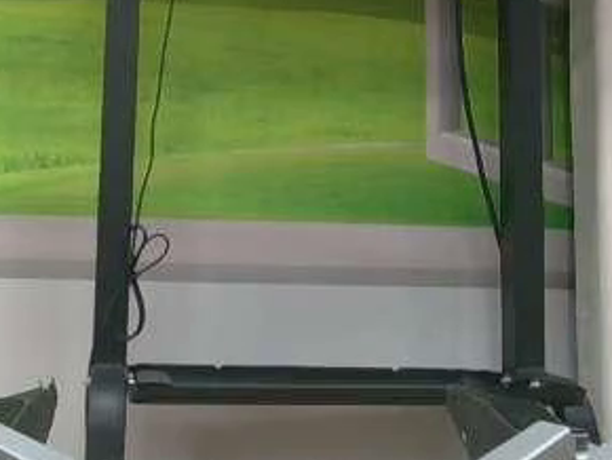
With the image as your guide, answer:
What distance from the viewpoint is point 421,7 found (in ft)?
3.916

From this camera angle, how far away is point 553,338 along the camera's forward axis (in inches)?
46.86

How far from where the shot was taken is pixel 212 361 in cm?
110.6

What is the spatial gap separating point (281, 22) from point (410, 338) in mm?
474

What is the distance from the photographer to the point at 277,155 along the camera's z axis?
3.736ft

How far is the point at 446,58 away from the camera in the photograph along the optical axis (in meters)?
1.195

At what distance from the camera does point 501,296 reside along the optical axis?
3.608 ft

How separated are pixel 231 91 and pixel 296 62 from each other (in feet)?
0.334

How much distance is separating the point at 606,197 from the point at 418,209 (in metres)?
0.238

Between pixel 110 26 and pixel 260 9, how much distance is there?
0.823ft

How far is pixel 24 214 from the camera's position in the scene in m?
1.068

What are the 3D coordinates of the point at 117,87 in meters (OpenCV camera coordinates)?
(-0.226, -0.171, 0.966)

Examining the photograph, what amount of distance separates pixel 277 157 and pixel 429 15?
30.2 cm

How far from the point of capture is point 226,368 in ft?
3.463

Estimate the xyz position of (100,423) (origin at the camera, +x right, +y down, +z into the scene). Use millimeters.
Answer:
(-211, 198, 830)

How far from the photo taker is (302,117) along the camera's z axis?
1.149 meters

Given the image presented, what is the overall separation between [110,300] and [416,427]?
0.464m

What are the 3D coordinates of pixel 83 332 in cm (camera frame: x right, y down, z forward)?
(-29.5, 13.6, 107.1)
